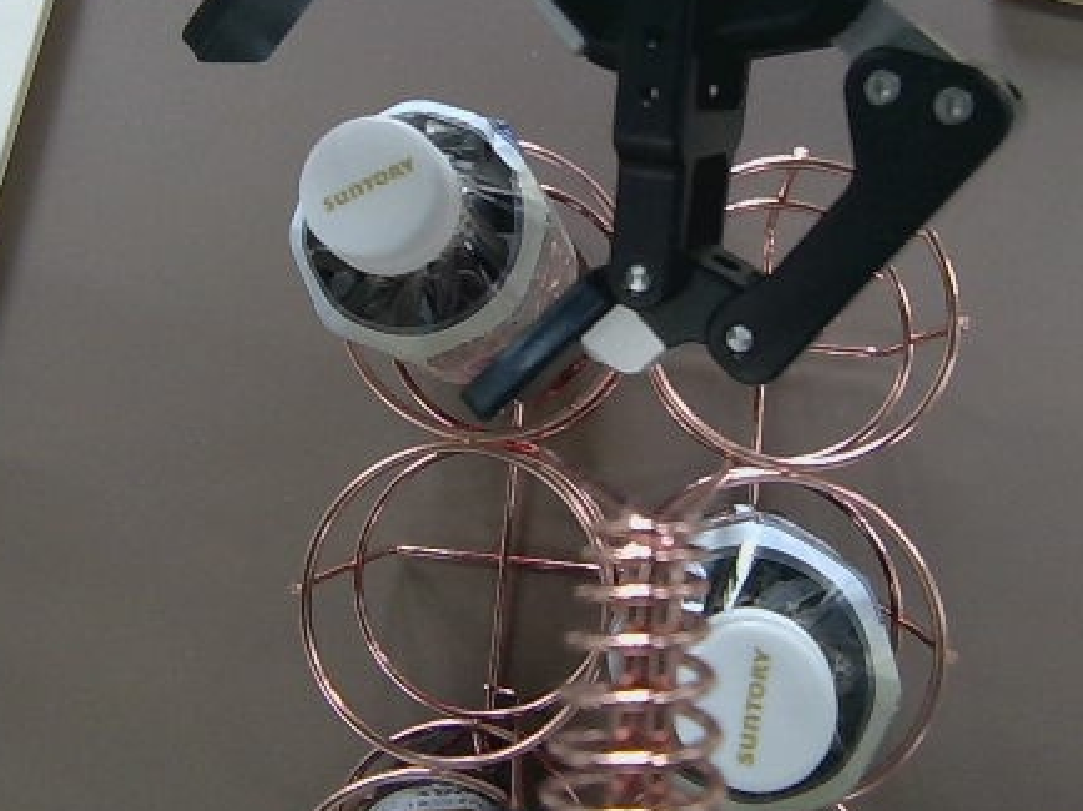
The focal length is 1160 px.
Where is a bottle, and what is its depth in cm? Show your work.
Location: (432, 245)
Endpoints: (315, 303), (534, 179)
Apparent size = sqrt((534 - 315)**2 + (303 - 179)**2) = 252 px
True size ~ 6.3 cm
Depth = focal length * true size / apparent size = 1160 * 6.3 / 252 = 29.0 cm
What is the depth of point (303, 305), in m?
0.457
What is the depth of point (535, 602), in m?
0.426
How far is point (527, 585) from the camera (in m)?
0.428
